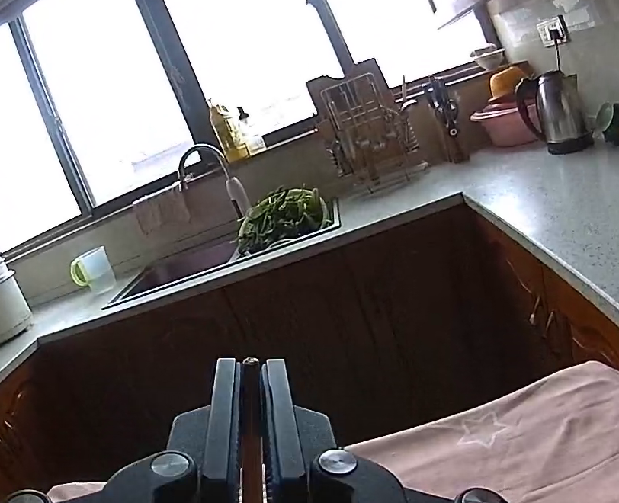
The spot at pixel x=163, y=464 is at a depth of 0.08 meters.
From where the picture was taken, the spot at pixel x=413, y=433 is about 0.52 meters away.
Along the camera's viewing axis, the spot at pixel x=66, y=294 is 1.92 meters out.
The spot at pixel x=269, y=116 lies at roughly 1.89 meters from the camera.
